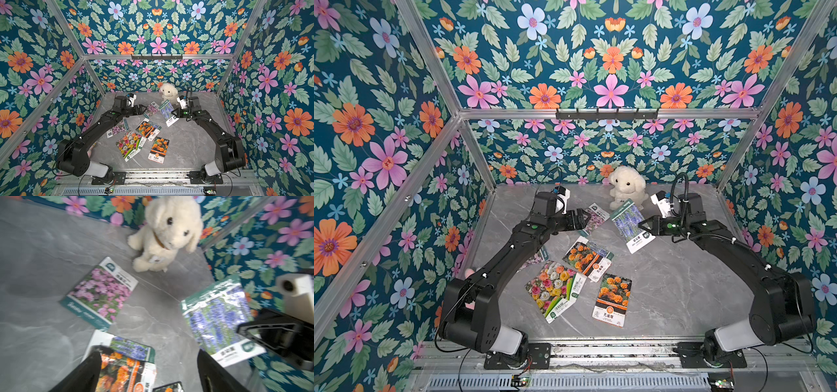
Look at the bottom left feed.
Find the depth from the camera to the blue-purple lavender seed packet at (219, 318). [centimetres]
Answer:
20.4 centimetres
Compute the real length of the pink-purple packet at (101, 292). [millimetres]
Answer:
165 millimetres
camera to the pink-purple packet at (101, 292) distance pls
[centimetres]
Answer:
28.2 centimetres
